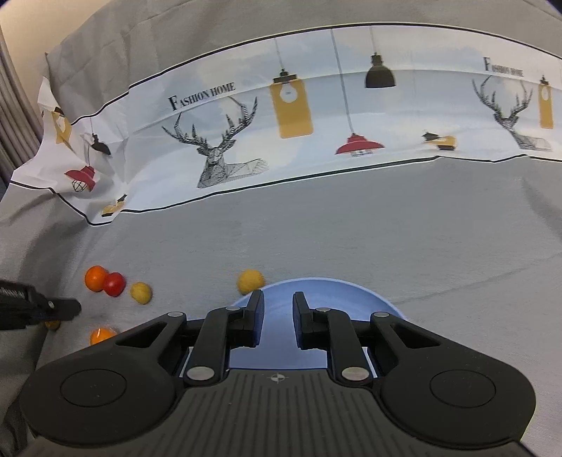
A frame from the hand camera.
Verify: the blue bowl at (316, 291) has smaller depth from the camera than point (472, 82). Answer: Yes
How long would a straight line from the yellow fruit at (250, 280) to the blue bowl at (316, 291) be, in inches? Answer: 2.7in
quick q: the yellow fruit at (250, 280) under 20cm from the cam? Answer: No
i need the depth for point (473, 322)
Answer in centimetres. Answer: 18.7cm
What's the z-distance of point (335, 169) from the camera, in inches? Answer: 14.6in
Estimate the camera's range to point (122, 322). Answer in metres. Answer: 0.274m
